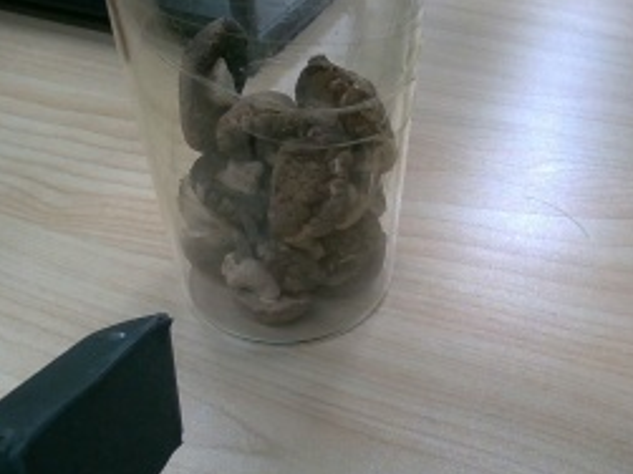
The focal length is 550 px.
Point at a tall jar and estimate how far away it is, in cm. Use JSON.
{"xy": [271, 74], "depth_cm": 10.4}
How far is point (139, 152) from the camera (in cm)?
21.1
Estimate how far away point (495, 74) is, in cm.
28.6
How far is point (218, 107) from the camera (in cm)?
10.8
